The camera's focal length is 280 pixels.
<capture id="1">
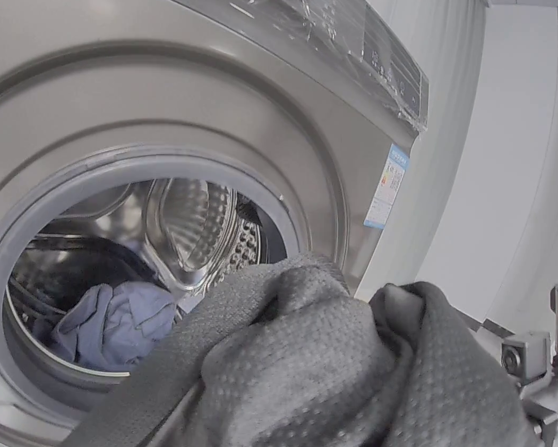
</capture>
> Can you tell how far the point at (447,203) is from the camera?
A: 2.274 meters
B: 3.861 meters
A
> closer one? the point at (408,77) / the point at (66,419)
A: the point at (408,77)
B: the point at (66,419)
B
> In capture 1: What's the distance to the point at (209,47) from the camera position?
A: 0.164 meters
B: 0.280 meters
A
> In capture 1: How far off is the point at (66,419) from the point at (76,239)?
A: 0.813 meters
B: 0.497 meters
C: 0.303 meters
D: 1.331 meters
C
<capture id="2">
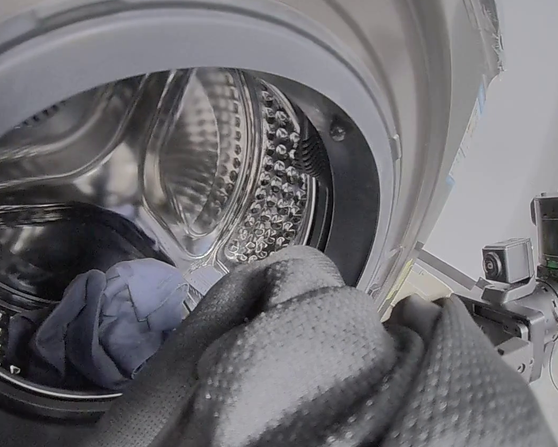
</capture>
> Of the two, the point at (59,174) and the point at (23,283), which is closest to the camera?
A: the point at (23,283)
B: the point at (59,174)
B
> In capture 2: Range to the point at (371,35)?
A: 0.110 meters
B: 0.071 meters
A
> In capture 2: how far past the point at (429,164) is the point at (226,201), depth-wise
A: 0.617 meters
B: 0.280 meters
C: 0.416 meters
B
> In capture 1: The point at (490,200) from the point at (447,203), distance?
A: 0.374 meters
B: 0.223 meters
A
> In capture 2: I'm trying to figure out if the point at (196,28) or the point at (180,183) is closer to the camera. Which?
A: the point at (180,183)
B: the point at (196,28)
B
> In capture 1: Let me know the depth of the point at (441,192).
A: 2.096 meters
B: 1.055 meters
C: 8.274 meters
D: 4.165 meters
A
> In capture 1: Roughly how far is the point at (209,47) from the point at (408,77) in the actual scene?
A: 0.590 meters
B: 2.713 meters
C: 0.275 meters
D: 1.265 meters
C
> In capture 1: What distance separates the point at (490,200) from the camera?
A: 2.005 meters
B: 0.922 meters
A
